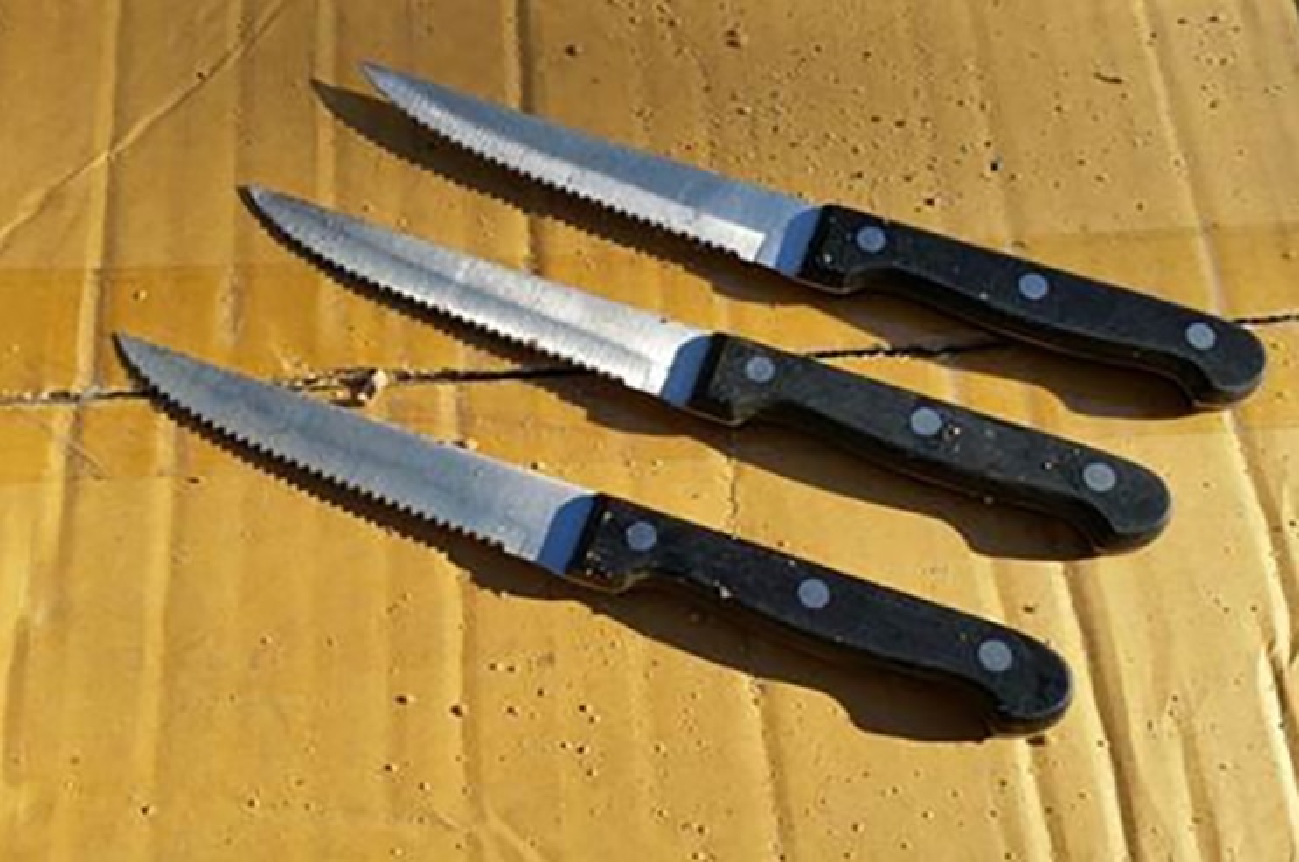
width of the plastic handle scale at (829,612) (millimetres) = 17
the blade spine at (326,472) measured length (millimetres) = 110
width of the steak knife at (614,539) (millimetres) = 19
the steak knife at (614,539) / the plastic handle scale at (829,612) larger = steak knife
camera depth of the plastic handle scale at (829,612) (millimetres) = 623
